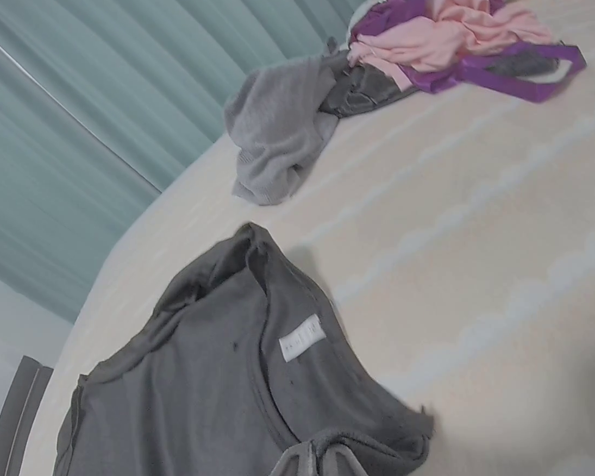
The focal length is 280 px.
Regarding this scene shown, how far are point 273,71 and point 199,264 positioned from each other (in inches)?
10.72

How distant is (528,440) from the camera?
0.230 ft

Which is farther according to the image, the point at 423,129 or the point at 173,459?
the point at 423,129

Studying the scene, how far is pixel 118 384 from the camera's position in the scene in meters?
0.312

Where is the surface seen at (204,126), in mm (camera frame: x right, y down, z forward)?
(-496, -608, 1478)

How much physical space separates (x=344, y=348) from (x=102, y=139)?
1.784 m

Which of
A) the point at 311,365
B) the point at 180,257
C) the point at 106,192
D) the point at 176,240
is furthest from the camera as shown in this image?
the point at 106,192

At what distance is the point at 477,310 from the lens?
0.402 feet

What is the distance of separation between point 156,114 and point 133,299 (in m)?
1.270

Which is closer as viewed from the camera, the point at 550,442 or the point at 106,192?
the point at 550,442

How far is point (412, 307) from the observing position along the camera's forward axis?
0.484 ft

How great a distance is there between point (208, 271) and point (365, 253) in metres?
0.150

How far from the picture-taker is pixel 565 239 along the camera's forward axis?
0.376 feet

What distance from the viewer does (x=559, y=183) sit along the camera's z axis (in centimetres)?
13.7

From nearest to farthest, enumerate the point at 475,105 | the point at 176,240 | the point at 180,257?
the point at 475,105 → the point at 180,257 → the point at 176,240

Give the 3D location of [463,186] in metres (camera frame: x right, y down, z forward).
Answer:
(0.117, -0.041, 0.185)

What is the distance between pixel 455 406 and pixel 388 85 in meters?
0.393

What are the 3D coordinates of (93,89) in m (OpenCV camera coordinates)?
(-1.051, -0.824, 1.247)

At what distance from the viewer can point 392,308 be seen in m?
0.155

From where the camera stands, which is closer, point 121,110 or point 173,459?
point 173,459

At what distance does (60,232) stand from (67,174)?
0.457 m

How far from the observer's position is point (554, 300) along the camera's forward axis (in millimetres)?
100

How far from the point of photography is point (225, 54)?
1.293 m
